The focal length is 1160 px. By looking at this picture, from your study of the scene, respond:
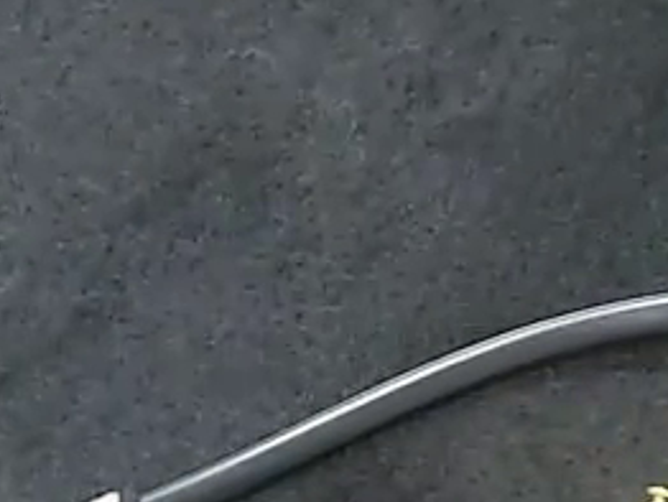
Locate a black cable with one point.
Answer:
[546,335]

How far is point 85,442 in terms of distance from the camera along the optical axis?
15.0 cm

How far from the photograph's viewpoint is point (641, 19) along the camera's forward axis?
158 mm

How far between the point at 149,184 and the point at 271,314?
0.083 ft

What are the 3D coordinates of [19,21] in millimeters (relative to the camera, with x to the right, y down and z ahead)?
(-46, -33, 167)

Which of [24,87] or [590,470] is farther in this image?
[24,87]

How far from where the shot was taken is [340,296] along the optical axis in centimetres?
15.2

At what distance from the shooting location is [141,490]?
0.148 meters

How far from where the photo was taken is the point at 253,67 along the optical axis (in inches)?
6.37

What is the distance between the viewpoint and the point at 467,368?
148 millimetres

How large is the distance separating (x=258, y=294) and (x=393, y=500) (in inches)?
1.26

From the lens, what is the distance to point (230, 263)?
15.5 cm

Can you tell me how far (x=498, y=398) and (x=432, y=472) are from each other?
1.2 centimetres

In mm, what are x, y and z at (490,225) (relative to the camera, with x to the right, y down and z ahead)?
(20, -3, 153)

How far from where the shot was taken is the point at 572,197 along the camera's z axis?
15.3 cm
